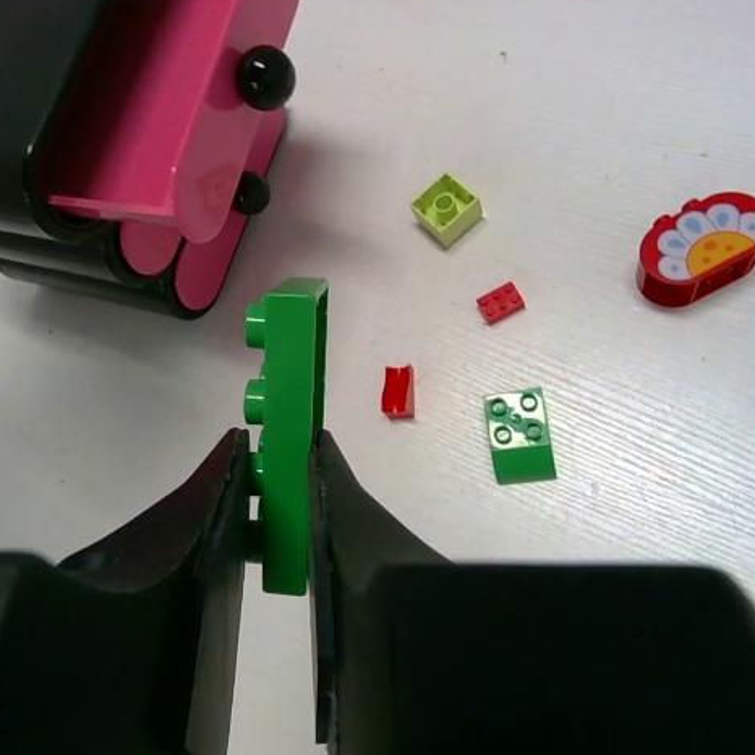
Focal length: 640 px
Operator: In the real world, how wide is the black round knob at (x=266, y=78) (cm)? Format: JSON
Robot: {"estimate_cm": 3}
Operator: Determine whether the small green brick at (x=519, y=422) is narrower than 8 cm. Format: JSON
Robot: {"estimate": true}
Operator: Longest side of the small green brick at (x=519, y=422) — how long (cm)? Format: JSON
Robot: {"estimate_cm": 5}
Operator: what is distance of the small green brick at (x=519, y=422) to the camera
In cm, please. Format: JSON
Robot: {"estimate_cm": 34}
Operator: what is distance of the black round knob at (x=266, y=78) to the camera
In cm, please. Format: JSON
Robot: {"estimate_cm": 31}
